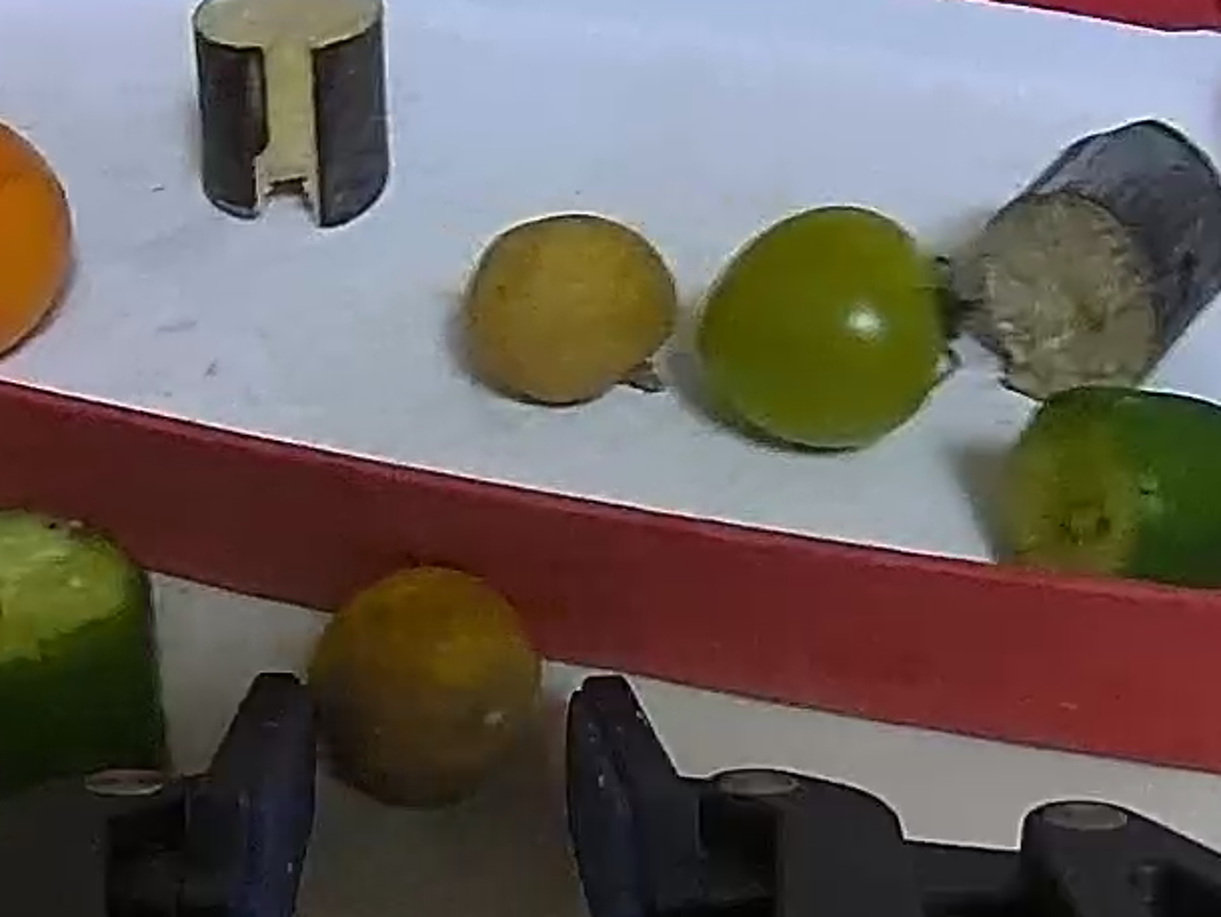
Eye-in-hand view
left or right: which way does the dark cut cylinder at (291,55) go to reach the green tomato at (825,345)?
right
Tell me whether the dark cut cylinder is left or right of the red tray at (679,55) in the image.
left
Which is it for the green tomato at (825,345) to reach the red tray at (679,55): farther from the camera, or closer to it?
farther
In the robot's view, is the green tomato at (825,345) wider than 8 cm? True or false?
false
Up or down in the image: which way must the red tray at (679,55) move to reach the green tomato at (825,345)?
down
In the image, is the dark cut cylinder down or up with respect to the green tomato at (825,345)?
up
